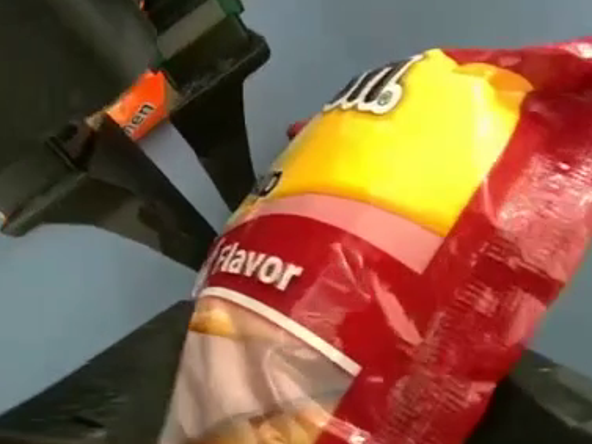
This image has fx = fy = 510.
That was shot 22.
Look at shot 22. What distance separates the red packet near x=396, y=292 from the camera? 7.2 cm.
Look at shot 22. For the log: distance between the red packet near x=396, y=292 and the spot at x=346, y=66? 13.8 cm.
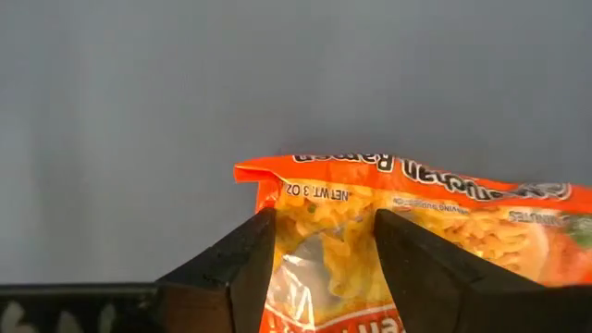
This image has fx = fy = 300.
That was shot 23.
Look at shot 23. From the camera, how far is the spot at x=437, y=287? 6.7 cm.
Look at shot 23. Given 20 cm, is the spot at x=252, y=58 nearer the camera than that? Yes.
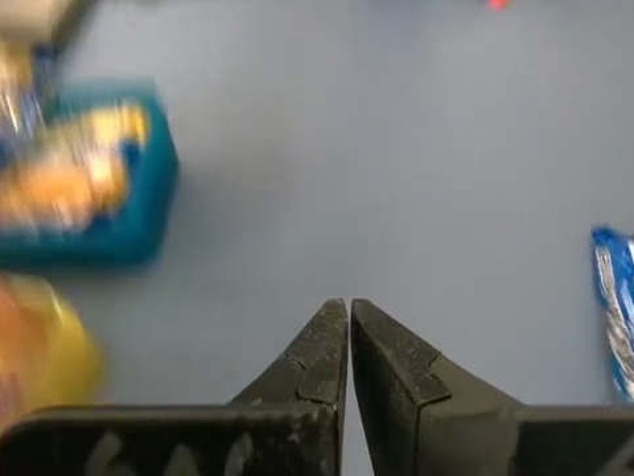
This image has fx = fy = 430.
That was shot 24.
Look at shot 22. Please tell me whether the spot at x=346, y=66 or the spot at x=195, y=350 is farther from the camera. The spot at x=346, y=66.
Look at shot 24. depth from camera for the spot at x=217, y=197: 33.3 cm.
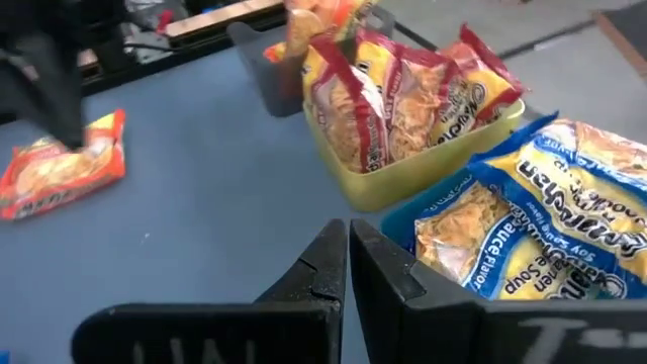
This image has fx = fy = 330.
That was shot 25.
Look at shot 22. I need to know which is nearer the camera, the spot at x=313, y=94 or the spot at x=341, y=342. The spot at x=341, y=342.
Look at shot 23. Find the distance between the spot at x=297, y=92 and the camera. 11.3 cm.
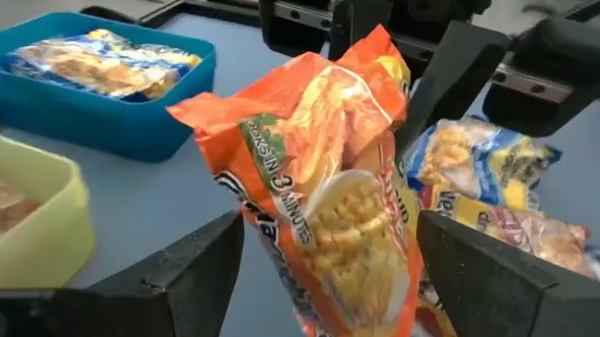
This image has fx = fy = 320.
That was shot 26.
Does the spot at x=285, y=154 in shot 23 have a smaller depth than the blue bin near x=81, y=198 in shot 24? Yes.
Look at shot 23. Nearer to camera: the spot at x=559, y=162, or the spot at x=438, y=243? The spot at x=438, y=243.
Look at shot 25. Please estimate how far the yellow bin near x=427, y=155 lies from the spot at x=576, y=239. 12.2 cm.
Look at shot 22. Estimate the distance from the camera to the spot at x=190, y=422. 7.4 cm.
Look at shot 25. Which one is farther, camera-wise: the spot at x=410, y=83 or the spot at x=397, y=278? The spot at x=410, y=83.
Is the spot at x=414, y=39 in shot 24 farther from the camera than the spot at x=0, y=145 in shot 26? Yes.
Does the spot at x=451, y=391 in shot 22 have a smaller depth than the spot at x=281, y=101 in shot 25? Yes.
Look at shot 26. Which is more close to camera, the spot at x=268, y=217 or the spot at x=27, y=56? The spot at x=268, y=217.
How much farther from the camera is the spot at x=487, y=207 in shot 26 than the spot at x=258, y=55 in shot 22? 8.3 cm.
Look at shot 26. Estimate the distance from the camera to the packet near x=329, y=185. 8.7 cm.
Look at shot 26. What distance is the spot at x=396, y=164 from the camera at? 12.8 cm.
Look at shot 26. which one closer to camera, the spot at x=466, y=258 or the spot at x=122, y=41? The spot at x=466, y=258.
